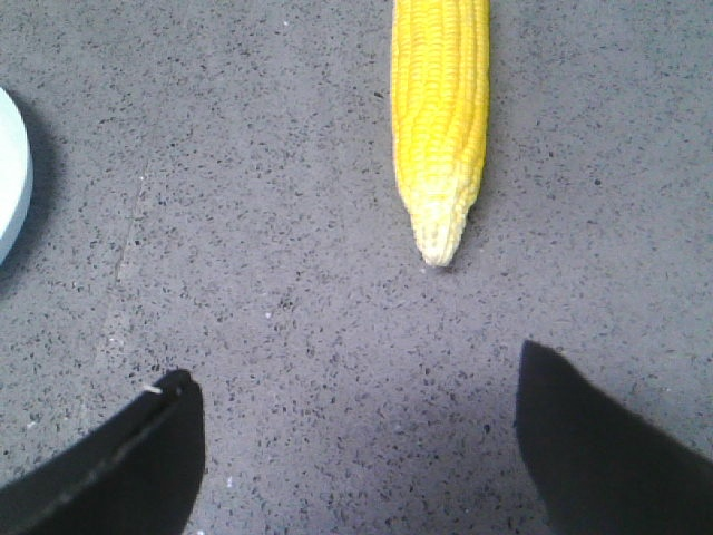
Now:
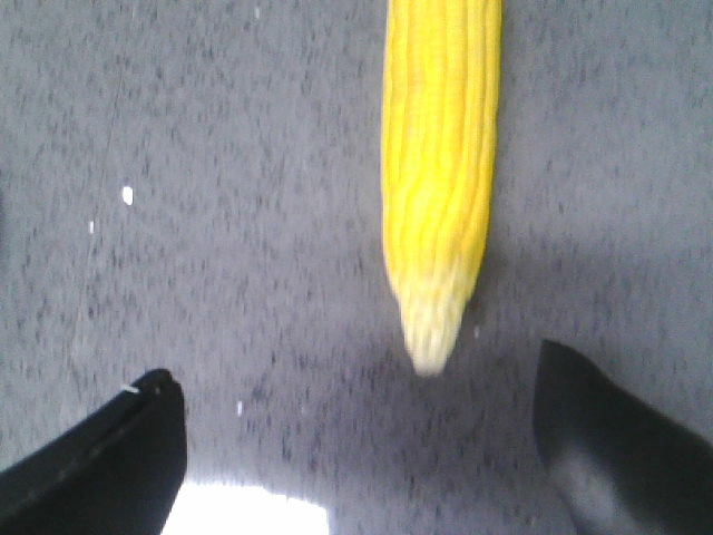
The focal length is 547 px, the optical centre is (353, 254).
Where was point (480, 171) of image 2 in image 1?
[475, 103]
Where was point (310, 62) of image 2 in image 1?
[329, 55]
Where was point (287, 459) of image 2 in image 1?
[311, 361]
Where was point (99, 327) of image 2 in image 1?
[144, 254]
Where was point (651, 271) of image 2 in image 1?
[637, 201]
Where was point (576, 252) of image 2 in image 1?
[568, 188]
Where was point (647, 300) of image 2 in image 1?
[636, 224]
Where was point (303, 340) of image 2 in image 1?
[325, 262]
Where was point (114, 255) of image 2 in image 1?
[159, 199]
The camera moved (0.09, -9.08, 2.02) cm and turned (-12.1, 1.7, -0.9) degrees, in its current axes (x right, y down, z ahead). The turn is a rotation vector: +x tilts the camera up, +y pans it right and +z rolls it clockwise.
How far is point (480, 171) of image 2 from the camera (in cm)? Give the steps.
Match in image 1: (475, 103)
Lens distortion: small
Corrected for the turn = (475, 103) rotated by (12.1, -1.7, 0.9) degrees = (471, -28)
Parallax in y = -28 - 171 = -199 px
Pixels from centre = -28 - 254 = -282 px
Depth = (focal length * move down - pixels from centre * move ahead) / parallax = (547 * (-9.08) - (-282) * 2.02) / (-199) = (-4966.76 - (-569.64)) / (-199) = -4397.12 / (-199) = 22.1 cm
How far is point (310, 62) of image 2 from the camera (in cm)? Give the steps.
Match in image 1: (329, 55)
Lens distortion: small
Corrected for the turn = (329, 55) rotated by (12.1, -1.7, 0.9) degrees = (314, -90)
Parallax in y = -90 - 62 = -152 px
Pixels from centre = -90 - 254 = -344 px
Depth = (focal length * move down - pixels from centre * move ahead) / parallax = (547 * (-9.08) - (-344) * 2.02) / (-152) = (-4966.76 - (-694.88)) / (-152) = -4271.88 / (-152) = 28.1 cm
